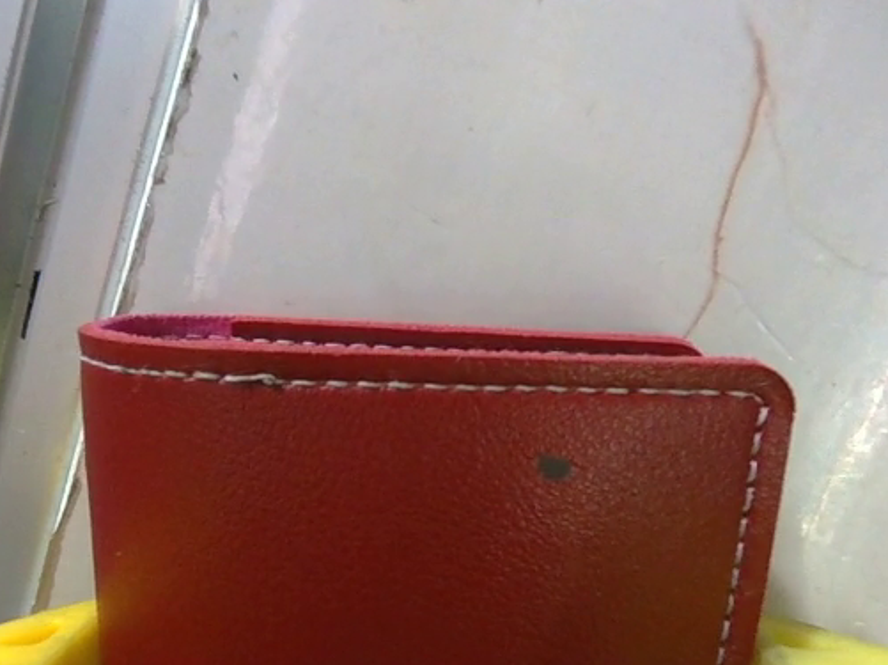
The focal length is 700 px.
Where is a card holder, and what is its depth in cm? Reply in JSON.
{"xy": [424, 568], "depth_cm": 6.4}
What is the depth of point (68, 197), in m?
0.086
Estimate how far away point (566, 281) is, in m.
0.084
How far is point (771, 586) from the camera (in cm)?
8.9
